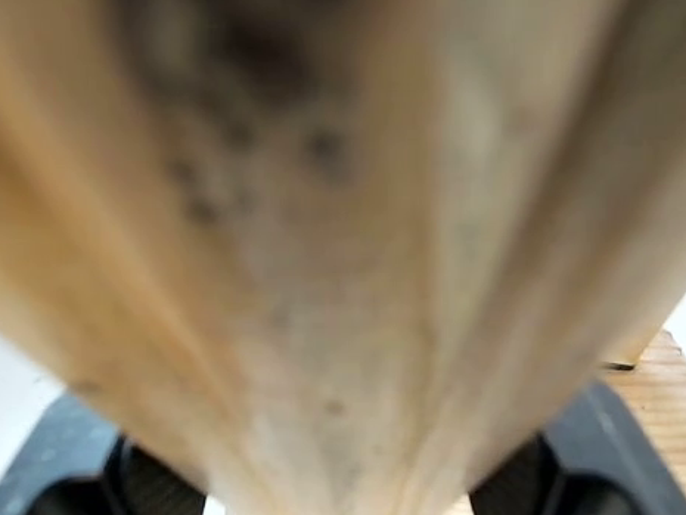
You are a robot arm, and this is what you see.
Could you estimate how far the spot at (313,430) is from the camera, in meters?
about 0.062 m
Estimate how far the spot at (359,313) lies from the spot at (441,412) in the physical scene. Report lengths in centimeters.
about 2.0 cm
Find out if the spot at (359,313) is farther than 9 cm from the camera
no
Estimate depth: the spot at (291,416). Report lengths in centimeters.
about 6.1 cm
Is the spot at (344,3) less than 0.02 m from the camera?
no
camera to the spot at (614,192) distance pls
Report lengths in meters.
about 0.048 m
